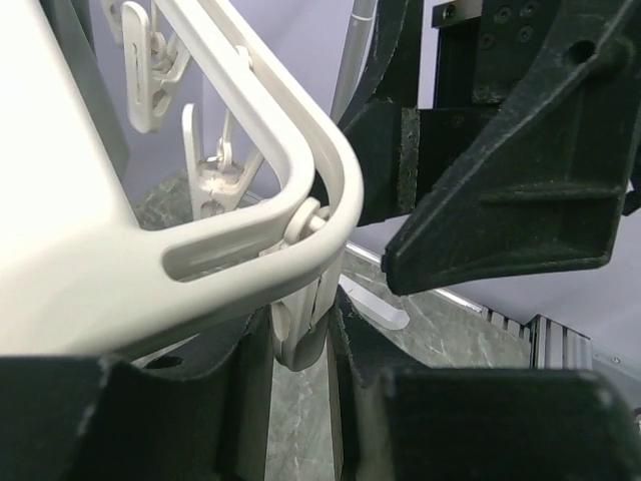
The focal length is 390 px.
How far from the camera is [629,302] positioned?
0.607 m

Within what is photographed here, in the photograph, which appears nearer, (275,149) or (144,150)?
(275,149)

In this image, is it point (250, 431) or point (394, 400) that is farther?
point (250, 431)

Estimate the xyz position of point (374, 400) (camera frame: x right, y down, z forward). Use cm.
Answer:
(0.6, 1.8, 4.4)

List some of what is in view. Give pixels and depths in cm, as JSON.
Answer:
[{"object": "dangling clip", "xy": [300, 331], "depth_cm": 11.3}]

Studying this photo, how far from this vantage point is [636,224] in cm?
53.6

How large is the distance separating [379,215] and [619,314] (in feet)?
2.153

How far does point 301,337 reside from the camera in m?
0.115

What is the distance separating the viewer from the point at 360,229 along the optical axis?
0.738 meters

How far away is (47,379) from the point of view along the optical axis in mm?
33

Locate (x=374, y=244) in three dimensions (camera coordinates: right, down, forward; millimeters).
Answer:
(103, 2, 741)

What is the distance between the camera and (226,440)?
0.071m

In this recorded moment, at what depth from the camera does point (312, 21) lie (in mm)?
558

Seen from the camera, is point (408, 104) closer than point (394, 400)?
No

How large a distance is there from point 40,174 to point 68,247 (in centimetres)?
2.0

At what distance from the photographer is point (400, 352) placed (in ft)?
0.274

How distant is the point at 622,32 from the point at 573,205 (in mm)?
50

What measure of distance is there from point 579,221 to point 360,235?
0.619 meters
